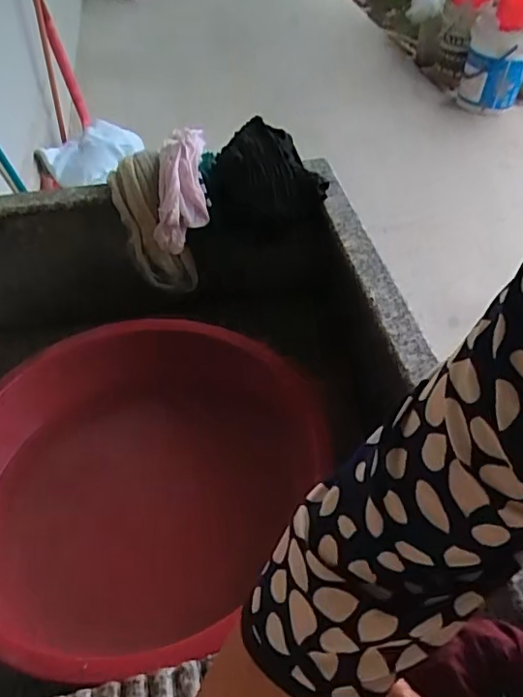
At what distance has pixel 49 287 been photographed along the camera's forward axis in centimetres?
80.5

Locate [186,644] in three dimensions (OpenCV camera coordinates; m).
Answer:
(-0.058, 0.230, 0.436)

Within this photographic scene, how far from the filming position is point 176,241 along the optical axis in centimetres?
66.0

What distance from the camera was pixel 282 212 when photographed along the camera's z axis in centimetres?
69.9

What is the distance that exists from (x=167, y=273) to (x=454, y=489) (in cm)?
56.0

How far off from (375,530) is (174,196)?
0.485 meters

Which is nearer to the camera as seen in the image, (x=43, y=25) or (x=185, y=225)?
(x=185, y=225)

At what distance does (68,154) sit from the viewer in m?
1.546

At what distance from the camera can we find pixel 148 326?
2.180 ft

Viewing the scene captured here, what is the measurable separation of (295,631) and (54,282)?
0.661m

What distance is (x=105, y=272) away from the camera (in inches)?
31.85

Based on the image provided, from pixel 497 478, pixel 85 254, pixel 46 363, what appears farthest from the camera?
pixel 85 254

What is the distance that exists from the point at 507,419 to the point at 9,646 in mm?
423

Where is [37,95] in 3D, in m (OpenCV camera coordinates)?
(-0.719, -0.812, 1.796)

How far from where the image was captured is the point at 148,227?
66.6 cm

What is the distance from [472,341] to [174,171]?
0.496 meters

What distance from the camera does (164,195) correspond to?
0.655m

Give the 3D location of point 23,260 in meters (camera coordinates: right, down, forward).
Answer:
(-0.320, -0.118, 0.754)

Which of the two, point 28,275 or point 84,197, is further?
point 28,275

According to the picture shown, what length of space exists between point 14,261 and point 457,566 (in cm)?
69.3

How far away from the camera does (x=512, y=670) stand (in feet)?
1.112

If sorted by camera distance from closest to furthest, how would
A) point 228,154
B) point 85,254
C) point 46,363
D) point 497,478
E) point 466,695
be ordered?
point 497,478 → point 466,695 → point 46,363 → point 228,154 → point 85,254
